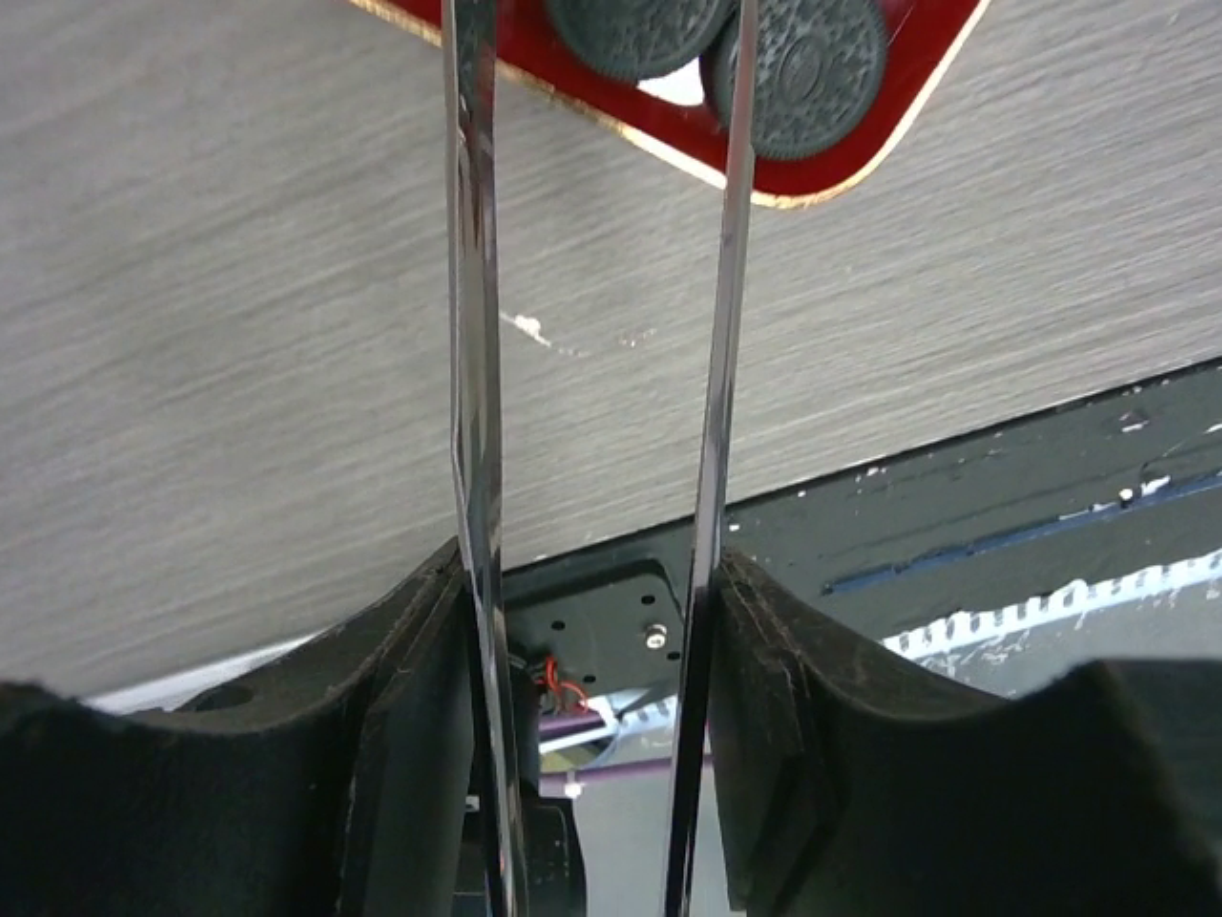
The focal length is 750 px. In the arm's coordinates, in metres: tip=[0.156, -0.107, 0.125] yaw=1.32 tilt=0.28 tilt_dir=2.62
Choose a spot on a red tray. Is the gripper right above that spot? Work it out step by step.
Red tray: pixel (930, 29)
Going straight down, the gripper lands at: (570, 314)
Offset right in the picture ≈ 0.092 m
Offset up in the picture ≈ 0.083 m
Picture right, in the arm's axes = (cos(yaw), sin(yaw)) = (cos(1.32), sin(1.32)) = (0.248, 0.969)
Picture up, in the arm's axes = (-sin(yaw), cos(yaw)) = (-0.969, 0.248)
Move = offset right × picture right + offset up × picture up = 0.092 × (0.248, 0.969) + 0.083 × (-0.969, 0.248) = (-0.058, 0.110) m
New position = tip + move = (0.156, -0.107) + (-0.058, 0.110) = (0.098, 0.003) m
Length of the move = √((-0.058)² + 0.110²) = 0.124 m
Lined up (within 0.02 m)? 0.124 ≥ 0.02, so no
